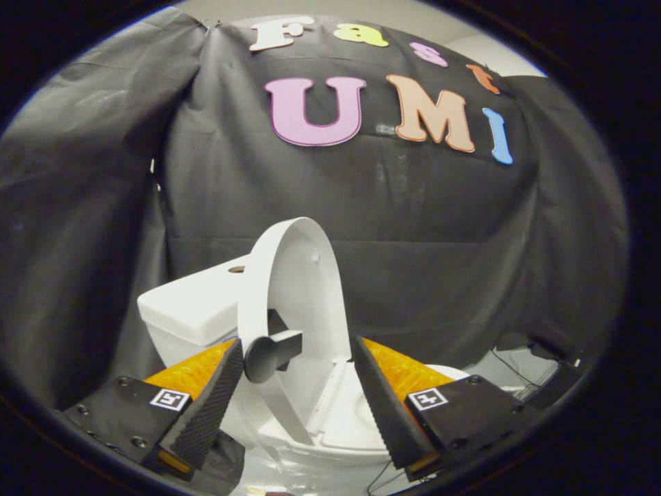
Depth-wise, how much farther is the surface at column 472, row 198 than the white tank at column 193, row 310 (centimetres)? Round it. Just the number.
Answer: 52
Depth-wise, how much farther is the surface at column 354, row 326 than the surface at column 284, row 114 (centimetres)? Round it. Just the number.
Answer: 17
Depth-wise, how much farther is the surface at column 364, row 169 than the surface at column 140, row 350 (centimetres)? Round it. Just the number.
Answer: 32
